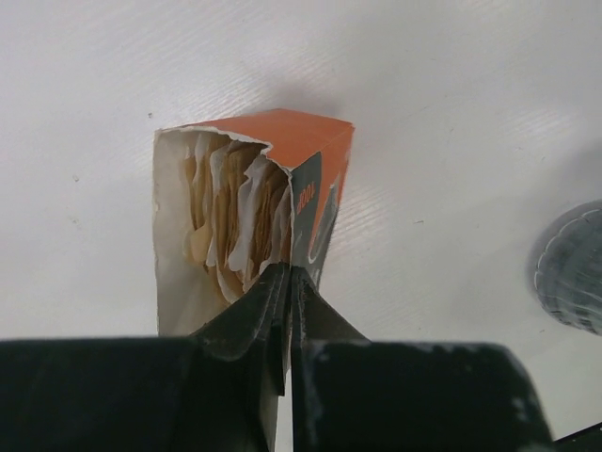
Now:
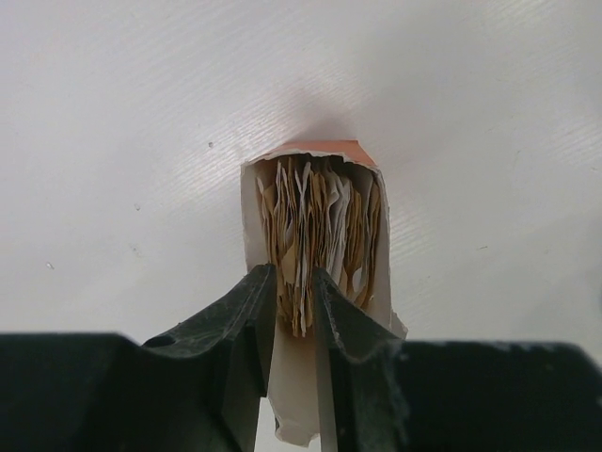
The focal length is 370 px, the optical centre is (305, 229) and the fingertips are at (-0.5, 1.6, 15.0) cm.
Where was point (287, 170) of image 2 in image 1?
[206, 146]
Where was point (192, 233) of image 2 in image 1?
[133, 205]
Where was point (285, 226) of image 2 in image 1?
[203, 200]
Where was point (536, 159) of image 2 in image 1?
[468, 137]
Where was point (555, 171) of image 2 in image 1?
[485, 150]
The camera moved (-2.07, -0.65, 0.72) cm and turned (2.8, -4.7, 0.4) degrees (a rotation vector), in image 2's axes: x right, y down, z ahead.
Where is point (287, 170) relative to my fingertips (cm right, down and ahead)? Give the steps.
Match in image 1: (206, 146)
Lens distortion: small
With the camera's turn undone = (206, 146) rotated by (-2.8, 4.7, -0.4) degrees = (238, 167)
Parallax in x = 238 - 287 = -49 px
Pixels from centre = 238 - 305 = -67 px
Depth = (focal length * move right - pixels from centre * move ahead) / parallax = (370 * (-2.07) - (-67) * 0.72) / (-49) = (-765.9 - (-48.24)) / (-49) = -717.66 / (-49) = 14.6 cm
Right of the camera = (x - centre x) * depth / focal length = (287 - 305) * 14.6 / 370 = -0.7 cm
Down from the camera = (y - centre y) * depth / focal length = (170 - 229) * 14.6 / 370 = -2.3 cm
Offset = (right, down, depth) - fingertips = (-0.7, -2.3, 14.6) - (-0.5, 1.6, 15.0) = (-0.2, -3.9, -0.4) cm
Between the fingers? no
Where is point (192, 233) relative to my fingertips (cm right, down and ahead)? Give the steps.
Match in image 1: (133, 205)
Lens distortion: small
With the camera's turn undone = (133, 205) rotated by (-2.8, 4.7, -0.4) degrees = (169, 225)
Parallax in x = 169 - 192 = -23 px
Pixels from centre = 169 - 305 = -136 px
Depth = (focal length * move right - pixels from centre * move ahead) / parallax = (370 * (-2.07) - (-136) * 0.72) / (-23) = (-765.9 - (-97.92)) / (-23) = -667.98 / (-23) = 29.0 cm
Right of the camera = (x - centre x) * depth / focal length = (192 - 305) * 29.0 / 370 = -8.9 cm
Down from the camera = (y - centre y) * depth / focal length = (233 - 229) * 29.0 / 370 = 0.3 cm
Offset = (right, down, depth) - fingertips = (-8.9, 0.3, 29.0) - (-0.5, 1.6, 15.0) = (-8.4, -1.3, 14.0) cm
Between the fingers? no
